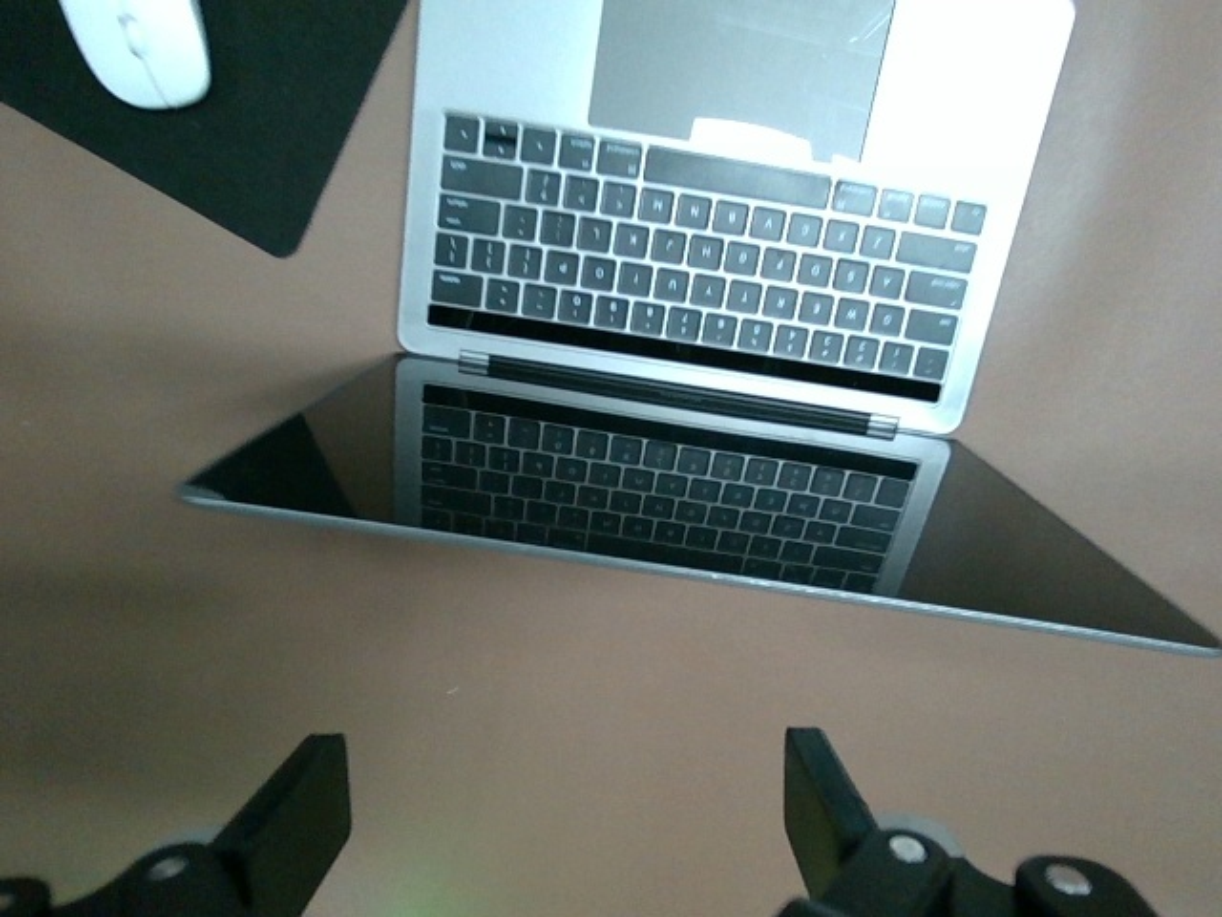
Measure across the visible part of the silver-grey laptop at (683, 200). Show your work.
Actual span ≈ 30.5 cm
Edge pixels: (409, 183), (1017, 221)
Span in the image = √((1017 - 409)² + (221 - 183)²) = 609 px
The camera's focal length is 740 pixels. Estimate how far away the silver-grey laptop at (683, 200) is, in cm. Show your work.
Depth = focal length × actual span / span in the image = 740 × 30.5 / 609 = 37.1 cm
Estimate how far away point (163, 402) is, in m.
0.403
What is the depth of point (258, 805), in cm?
12.0
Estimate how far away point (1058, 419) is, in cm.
40.2
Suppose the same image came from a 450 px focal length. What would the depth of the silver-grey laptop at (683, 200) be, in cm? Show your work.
Depth = focal length × actual span / span in the image = 450 × 30.5 / 609 = 22.5 cm
